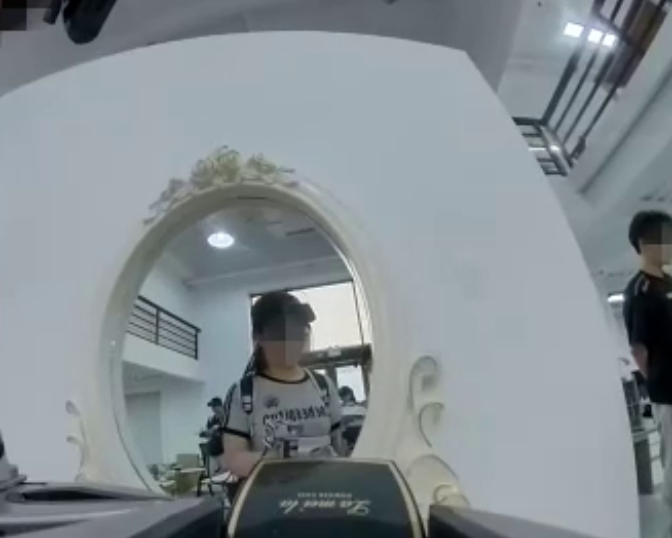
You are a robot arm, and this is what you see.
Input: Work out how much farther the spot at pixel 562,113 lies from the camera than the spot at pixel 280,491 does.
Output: 234.9 centimeters
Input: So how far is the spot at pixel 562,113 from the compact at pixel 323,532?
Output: 348.0 centimeters
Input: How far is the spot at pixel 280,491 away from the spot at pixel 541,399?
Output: 42.1 centimeters
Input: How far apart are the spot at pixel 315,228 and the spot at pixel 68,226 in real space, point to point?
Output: 53.6 centimeters
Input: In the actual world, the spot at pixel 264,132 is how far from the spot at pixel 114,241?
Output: 34.8 centimeters
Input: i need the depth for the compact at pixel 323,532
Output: 8.1 centimeters
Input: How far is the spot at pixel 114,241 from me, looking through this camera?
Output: 52.1 centimeters
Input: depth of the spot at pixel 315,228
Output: 50.7 centimeters
